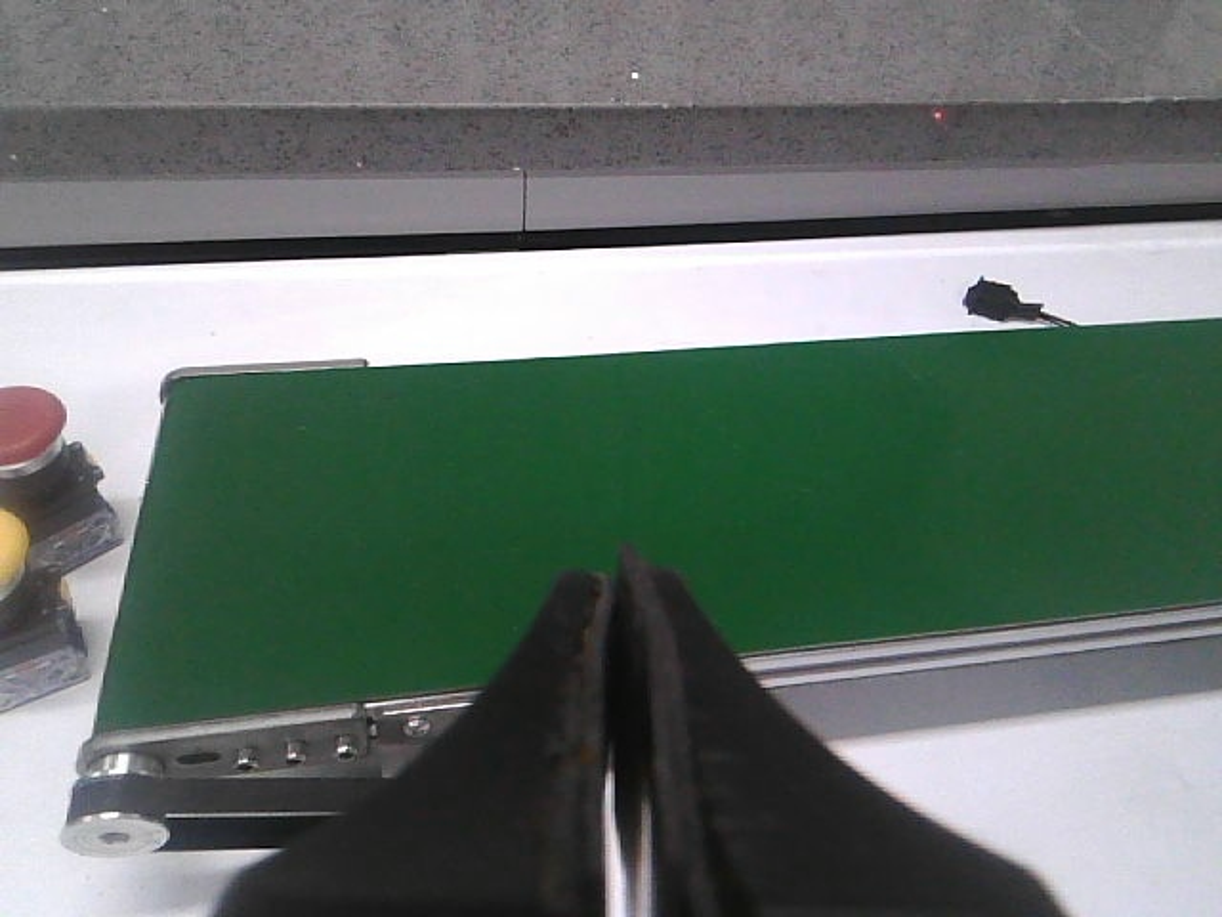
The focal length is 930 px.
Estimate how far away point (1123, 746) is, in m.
0.369
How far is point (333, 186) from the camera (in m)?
0.517
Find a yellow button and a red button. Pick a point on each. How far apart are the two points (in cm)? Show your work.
Yellow button: pixel (10, 551), depth ≈ 30.9 cm
Red button: pixel (29, 430), depth ≈ 34.4 cm
Difference across the image ≈ 4.2 cm
Depth difference = 34.4 − 30.9 = 3.5 cm
Distance = √(difference across the image² + depth difference²) = √(4.2² + 3.5²) = 5.5 cm
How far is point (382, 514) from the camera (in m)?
0.336
